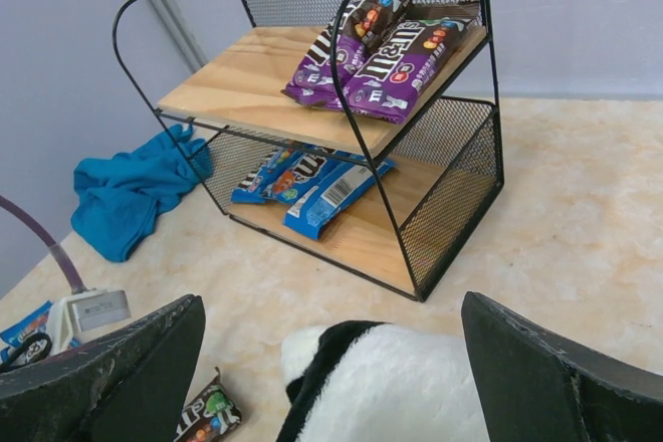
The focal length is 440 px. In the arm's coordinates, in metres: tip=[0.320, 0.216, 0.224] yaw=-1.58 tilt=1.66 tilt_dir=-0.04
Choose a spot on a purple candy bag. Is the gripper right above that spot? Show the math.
Purple candy bag: pixel (396, 74)
Going straight down, the gripper lands at: (376, 380)
Offset right in the picture: about 0.036 m
Offset up in the picture: about 0.190 m
Picture right, in the arm's axes = (cos(yaw), sin(yaw)) = (cos(-1.58), sin(-1.58)) = (-0.009, -1.000)
Picture up, in the arm's axes = (-sin(yaw), cos(yaw)) = (1.000, -0.009)
Move = offset right * picture right + offset up * picture up = 0.036 * (-0.009, -1.000) + 0.190 * (1.000, -0.009) = (0.190, -0.038) m
New position = tip + move = (0.320, 0.216) + (0.190, -0.038) = (0.510, 0.178) m
Distance to move = sqrt(0.190^2 + (-0.038)^2) = 0.194 m
Lined up (within 0.02 m)? 0.194 >= 0.02, so no
